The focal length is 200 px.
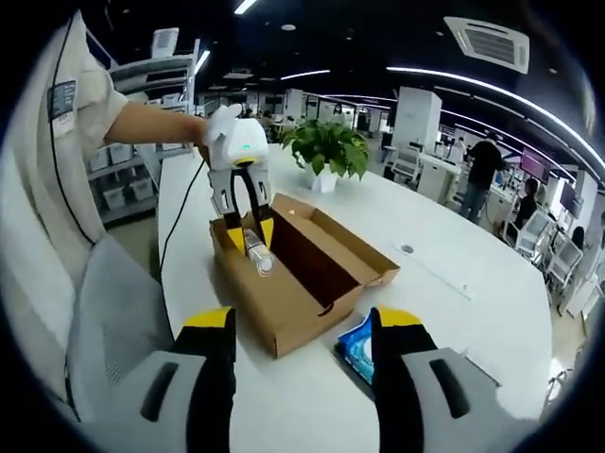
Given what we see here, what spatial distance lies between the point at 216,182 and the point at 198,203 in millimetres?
483

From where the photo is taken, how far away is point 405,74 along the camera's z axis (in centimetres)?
338.6

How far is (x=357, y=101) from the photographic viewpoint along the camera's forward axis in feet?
17.633

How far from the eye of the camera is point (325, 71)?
4303mm

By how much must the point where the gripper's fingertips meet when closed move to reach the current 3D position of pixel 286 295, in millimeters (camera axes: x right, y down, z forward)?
(-41, 82, 229)

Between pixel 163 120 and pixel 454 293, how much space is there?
2.259 feet

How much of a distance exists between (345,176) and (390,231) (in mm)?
549

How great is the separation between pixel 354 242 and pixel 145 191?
2.495 meters

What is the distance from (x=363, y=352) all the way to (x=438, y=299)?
252 millimetres

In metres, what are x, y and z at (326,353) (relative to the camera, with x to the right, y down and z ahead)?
(0.037, 0.204, 0.261)

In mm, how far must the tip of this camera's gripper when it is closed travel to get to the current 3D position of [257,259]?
145

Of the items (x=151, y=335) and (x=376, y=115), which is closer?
(x=151, y=335)

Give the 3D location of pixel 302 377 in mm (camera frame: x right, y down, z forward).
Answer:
(0, 223, 222)

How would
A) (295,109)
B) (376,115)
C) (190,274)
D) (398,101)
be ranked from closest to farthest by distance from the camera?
(190,274) → (398,101) → (376,115) → (295,109)

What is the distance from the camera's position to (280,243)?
0.451 meters

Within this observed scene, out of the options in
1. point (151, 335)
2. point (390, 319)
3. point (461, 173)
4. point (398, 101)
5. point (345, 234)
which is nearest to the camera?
point (390, 319)

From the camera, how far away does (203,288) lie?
0.345m

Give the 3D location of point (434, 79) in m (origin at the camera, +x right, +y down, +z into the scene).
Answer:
(3.147, -3.435, 3.027)

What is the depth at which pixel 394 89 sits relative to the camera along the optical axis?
438.5 cm

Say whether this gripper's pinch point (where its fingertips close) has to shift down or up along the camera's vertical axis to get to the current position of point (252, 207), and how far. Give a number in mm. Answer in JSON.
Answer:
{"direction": "up", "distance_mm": 79}

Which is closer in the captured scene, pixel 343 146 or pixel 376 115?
pixel 343 146

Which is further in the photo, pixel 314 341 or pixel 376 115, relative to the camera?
pixel 376 115

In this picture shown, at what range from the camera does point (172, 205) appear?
625 millimetres

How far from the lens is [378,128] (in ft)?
17.488

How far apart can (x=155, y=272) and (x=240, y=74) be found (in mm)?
6024

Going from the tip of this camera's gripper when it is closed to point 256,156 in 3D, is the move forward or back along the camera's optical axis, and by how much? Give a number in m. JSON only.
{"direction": "forward", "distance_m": 0.087}

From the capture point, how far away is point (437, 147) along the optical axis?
13.754ft
